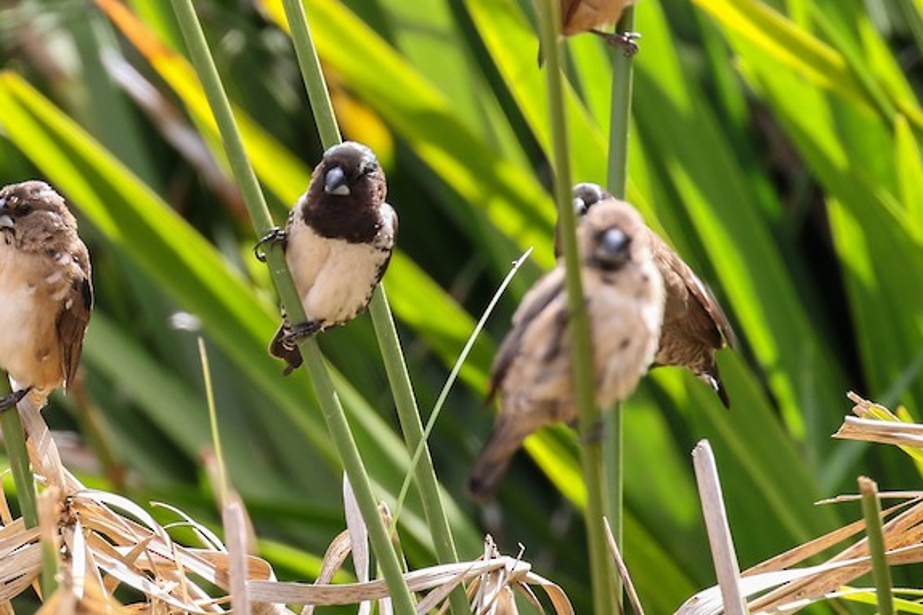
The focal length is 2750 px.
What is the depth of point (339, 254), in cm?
101.3
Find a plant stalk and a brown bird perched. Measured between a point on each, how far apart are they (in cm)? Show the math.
Plant stalk: pixel (591, 450), depth ≈ 78.7 cm
Brown bird perched: pixel (552, 344), depth ≈ 83.7 cm
Gap across the image ≈ 3.1 cm
Depth gap = 83.7 - 78.7 = 5.0 cm
Distance = √(gap across the image² + depth gap²) = √(3.1² + 5.0²) = 5.9 cm
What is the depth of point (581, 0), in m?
1.060
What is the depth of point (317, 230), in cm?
100.6
